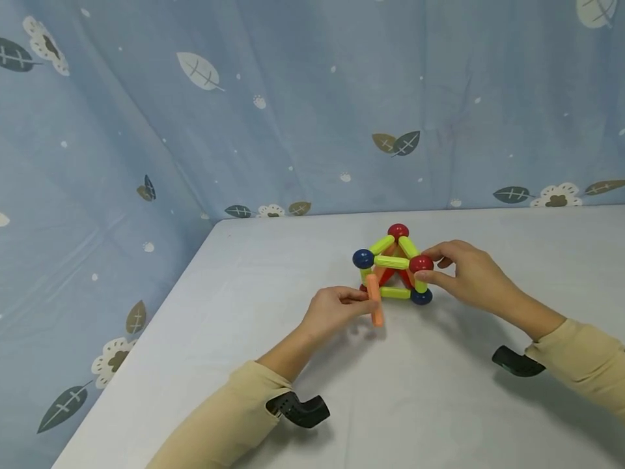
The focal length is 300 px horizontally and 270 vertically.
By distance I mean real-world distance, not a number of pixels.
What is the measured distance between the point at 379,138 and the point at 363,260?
0.274 meters

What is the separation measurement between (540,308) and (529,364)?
2.98 inches

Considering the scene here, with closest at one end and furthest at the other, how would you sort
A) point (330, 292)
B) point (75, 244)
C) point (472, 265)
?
point (472, 265) → point (330, 292) → point (75, 244)

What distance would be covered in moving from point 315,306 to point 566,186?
583 mm

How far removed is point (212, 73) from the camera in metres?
0.547

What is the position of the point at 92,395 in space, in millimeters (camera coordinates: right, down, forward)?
(-344, 279, 479)

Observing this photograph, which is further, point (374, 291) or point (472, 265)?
point (374, 291)

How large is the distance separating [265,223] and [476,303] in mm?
530

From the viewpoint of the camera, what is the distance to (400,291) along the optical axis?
0.489m

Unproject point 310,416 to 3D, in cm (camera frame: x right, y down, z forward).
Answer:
(-0.2, 22.7, 33.9)

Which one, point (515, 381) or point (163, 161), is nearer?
point (515, 381)

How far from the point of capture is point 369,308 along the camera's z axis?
1.387 feet

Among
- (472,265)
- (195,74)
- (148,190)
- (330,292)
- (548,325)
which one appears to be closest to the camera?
(548,325)

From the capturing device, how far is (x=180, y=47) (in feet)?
1.733

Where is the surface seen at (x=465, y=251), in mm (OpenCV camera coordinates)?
(194, 23, 378)

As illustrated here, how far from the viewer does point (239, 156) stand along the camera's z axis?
660mm

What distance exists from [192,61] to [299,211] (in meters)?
0.389

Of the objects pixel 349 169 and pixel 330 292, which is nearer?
pixel 330 292

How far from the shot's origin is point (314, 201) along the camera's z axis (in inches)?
28.09

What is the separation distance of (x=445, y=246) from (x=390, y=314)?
0.163 metres

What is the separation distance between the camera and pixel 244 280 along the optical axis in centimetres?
59.2

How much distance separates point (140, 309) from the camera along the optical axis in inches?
22.82

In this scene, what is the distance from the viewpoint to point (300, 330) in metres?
0.376
